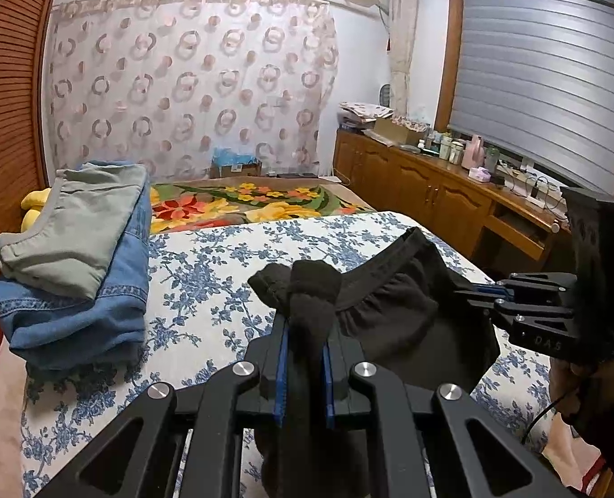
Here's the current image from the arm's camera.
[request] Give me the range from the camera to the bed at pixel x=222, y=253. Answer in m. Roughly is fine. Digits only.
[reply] 0.38
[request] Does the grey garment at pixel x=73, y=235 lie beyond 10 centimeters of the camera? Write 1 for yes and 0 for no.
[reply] 1
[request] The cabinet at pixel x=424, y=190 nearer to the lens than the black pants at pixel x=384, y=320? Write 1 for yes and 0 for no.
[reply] 0
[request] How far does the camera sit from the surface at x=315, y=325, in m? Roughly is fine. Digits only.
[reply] 0.10
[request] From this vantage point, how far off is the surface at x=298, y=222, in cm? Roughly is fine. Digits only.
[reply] 49
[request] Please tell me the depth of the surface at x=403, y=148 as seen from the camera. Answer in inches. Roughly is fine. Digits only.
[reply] 65
